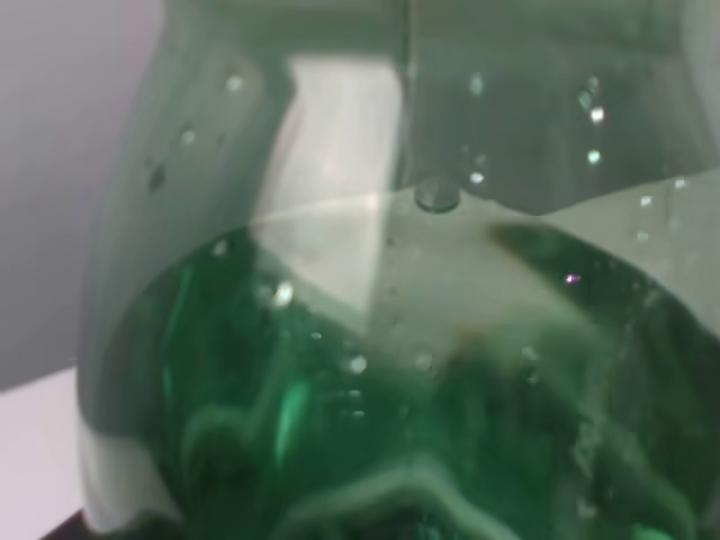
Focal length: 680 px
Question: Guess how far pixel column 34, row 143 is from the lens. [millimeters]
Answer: Around 364 mm

